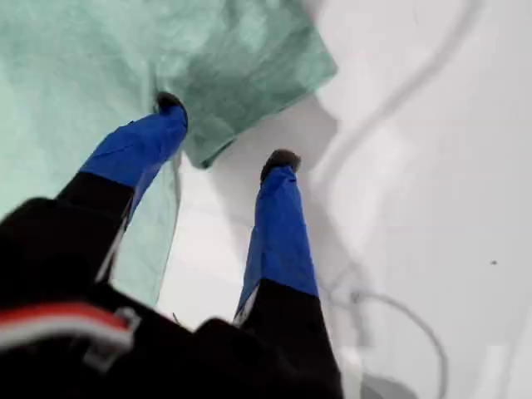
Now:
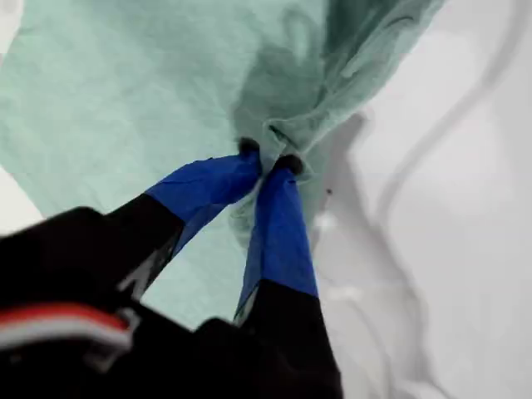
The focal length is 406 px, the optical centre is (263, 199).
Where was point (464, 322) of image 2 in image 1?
[330, 229]
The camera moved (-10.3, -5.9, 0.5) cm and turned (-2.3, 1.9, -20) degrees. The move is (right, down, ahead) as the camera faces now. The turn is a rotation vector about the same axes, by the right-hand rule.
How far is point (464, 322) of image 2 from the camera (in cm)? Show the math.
In image 1: (330, 229)
Lens distortion: small
With the camera's turn undone = (330, 229) rotated by (2.3, -1.9, 20) degrees = (305, 231)
Disparity in x = 305 − 464 = -159 px
Pixels from centre = 305 − 263 = 42 px
Depth = (focal length × move right − pixels from centre × move ahead) ÷ disparity = (406 × (-10.3) − 42 × 0.5) ÷ (-159) = (-4181.8 − 21) ÷ (-159) = -4202.8 ÷ (-159) = 26.4 cm
